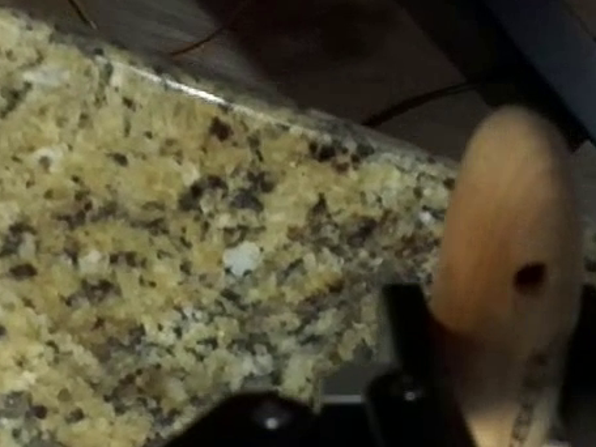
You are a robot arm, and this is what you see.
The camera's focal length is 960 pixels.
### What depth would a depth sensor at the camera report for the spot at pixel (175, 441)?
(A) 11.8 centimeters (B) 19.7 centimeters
(A)

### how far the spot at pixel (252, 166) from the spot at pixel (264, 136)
1.1 centimeters

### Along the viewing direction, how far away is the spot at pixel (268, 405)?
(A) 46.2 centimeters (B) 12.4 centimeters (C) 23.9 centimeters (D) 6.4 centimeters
(B)

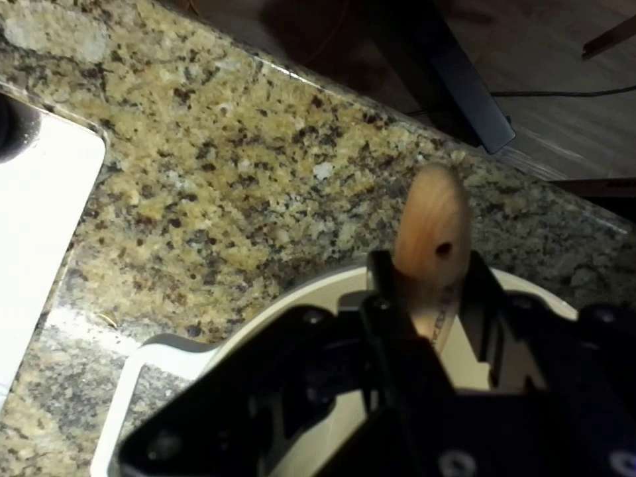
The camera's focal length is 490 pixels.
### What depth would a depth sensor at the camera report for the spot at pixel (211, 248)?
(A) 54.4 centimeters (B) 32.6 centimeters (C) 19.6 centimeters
(B)

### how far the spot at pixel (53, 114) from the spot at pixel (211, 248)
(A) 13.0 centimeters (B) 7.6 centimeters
(A)

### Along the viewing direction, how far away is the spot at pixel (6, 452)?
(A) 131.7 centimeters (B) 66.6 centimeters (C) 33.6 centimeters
(C)

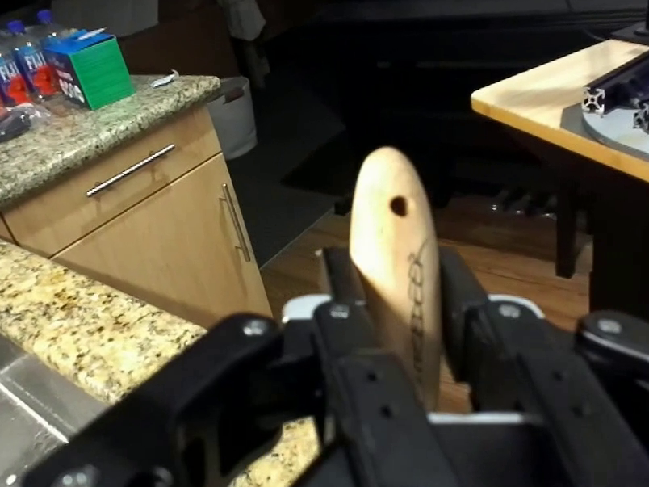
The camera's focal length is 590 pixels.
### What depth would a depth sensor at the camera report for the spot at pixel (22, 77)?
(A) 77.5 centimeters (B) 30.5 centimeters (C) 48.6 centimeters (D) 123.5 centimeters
(D)

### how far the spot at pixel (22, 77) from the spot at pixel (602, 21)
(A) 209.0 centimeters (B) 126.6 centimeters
(B)

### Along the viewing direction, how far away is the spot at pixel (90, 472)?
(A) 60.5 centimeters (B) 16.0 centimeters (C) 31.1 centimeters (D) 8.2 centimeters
(D)

